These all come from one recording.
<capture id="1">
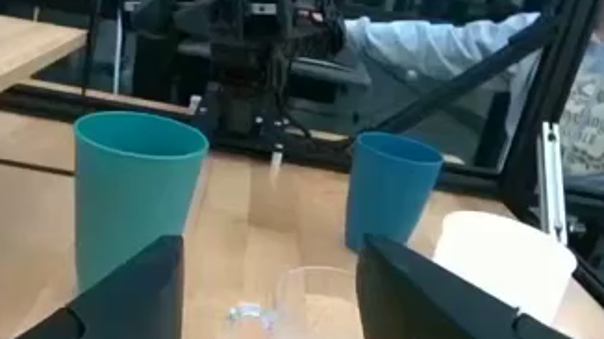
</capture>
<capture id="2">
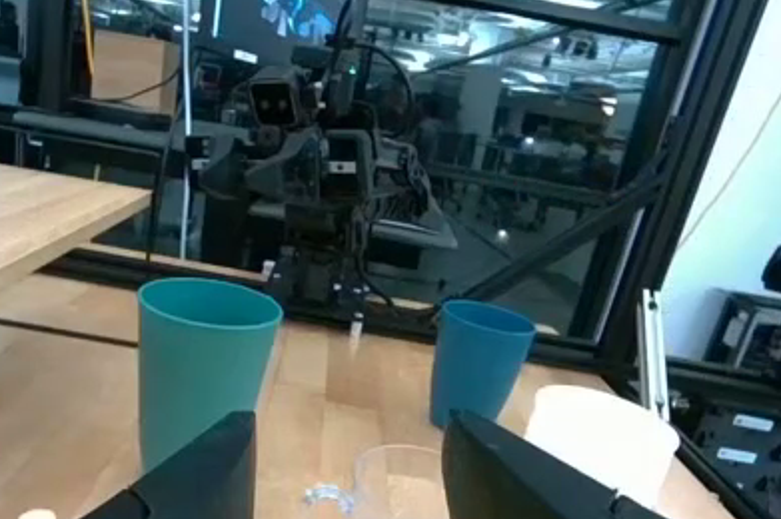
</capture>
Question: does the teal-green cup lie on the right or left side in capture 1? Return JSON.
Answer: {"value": "left"}

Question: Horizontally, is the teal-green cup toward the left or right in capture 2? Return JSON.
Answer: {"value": "left"}

